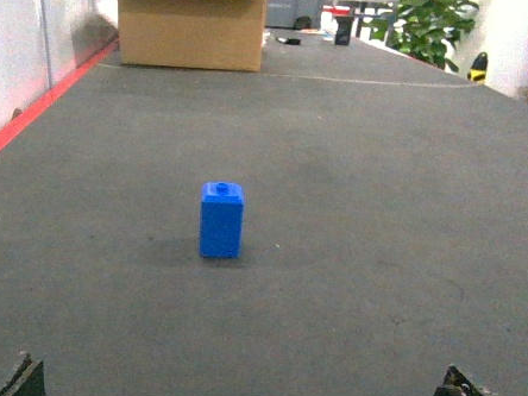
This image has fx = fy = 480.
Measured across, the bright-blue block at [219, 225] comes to 4.4 cm.
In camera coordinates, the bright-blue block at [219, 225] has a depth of 52.6 cm.
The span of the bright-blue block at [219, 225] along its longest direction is 8.4 cm.
